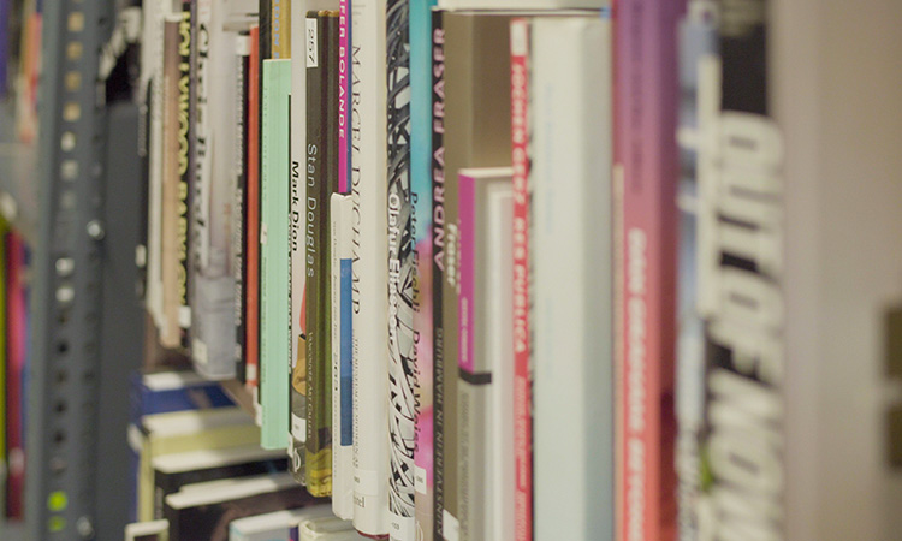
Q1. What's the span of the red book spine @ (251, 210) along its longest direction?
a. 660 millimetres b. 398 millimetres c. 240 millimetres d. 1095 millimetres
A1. c.

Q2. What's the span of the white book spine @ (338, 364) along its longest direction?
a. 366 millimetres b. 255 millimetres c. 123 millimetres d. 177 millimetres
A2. d.

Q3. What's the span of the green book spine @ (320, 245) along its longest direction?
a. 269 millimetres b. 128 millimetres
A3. a.

